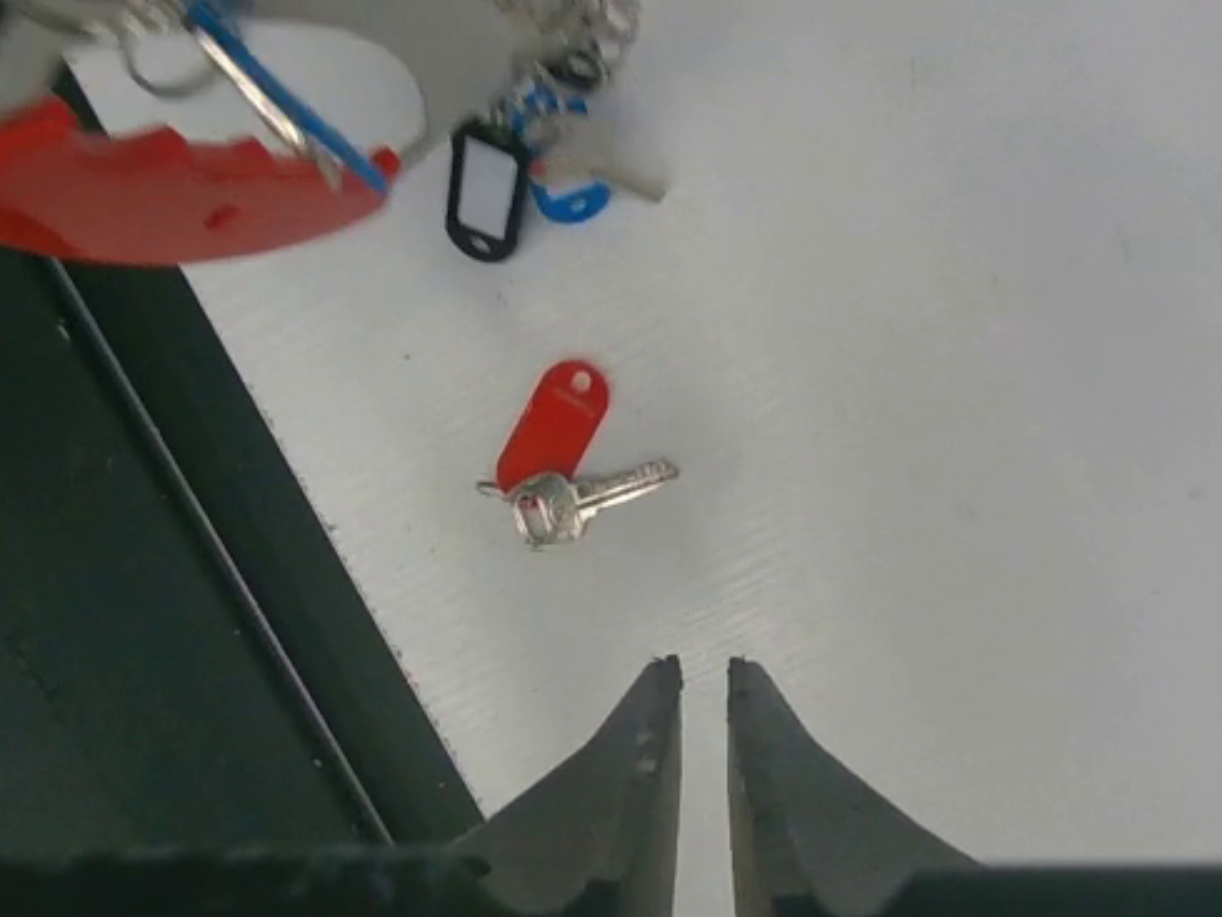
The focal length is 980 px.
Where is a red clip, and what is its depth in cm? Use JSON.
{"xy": [38, 186], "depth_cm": 13.3}
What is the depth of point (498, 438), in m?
0.302
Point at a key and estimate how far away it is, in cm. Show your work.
Location: (553, 505)
Endpoints: (516, 518), (673, 478)
Size in pixels = sqrt((673 - 516)^2 + (518 - 478)^2) = 162 px
Physical size: about 5.1 cm
Distance from the camera = focal length * physical size / size in pixels = 980 * 5.1 / 162 = 30.9 cm
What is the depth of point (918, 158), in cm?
30.2
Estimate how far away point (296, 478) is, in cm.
30.1
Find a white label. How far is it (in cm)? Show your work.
Location: (488, 166)
Endpoints: (475, 231), (493, 148)
Size in pixels = sqrt((493 - 475)^2 + (231 - 148)^2) = 85 px
Physical size: about 2.5 cm
Distance from the camera = focal length * physical size / size in pixels = 980 * 2.5 / 85 = 28.8 cm
